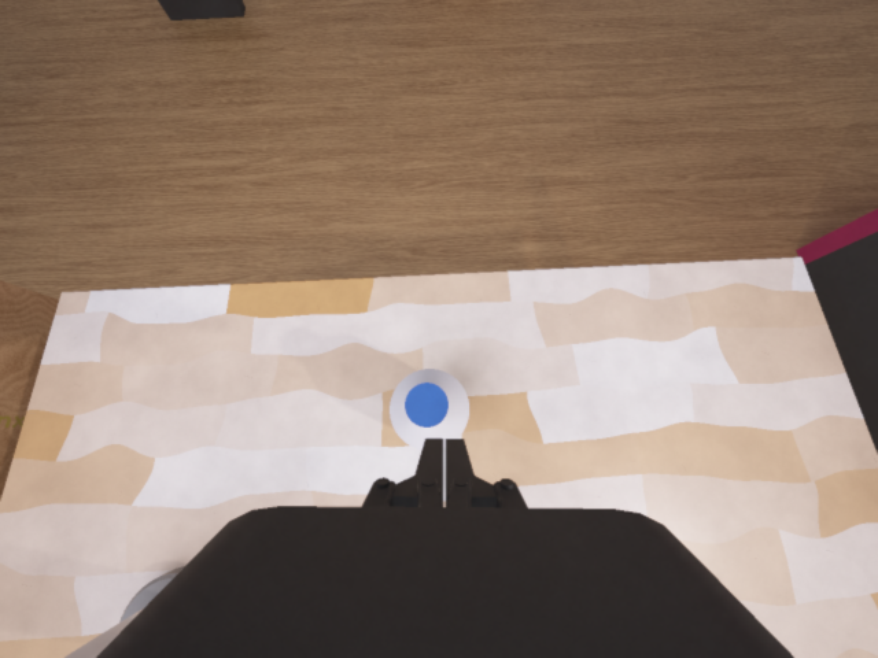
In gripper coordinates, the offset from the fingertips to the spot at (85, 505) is 36.9cm to the left, 14.2cm down and 17.7cm forward.
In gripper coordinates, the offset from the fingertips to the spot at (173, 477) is 28.4cm to the left, 11.7cm down and 18.6cm forward.
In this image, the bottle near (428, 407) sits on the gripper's left.
